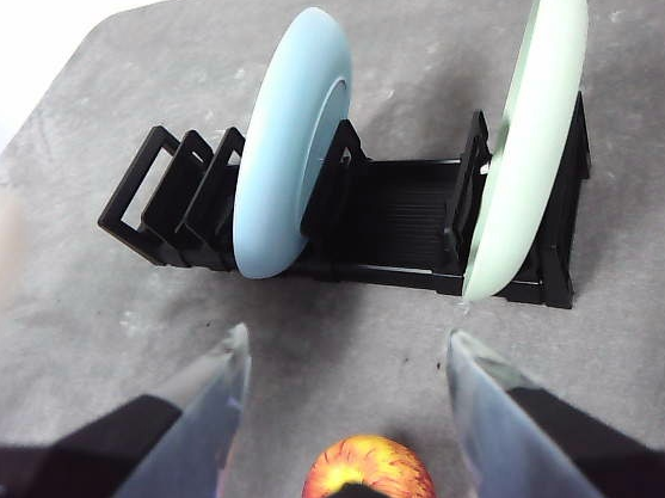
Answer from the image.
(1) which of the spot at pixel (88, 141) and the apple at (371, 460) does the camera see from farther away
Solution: The spot at pixel (88, 141).
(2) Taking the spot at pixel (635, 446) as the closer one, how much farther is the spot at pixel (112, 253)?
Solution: 20.1 inches.
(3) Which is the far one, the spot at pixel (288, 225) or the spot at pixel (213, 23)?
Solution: The spot at pixel (213, 23).
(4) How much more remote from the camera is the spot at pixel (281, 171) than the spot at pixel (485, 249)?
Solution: 2.5 inches.
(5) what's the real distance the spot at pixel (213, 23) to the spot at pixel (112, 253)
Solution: 14.9 inches.
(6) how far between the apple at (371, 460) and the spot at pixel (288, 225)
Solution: 6.0 inches.
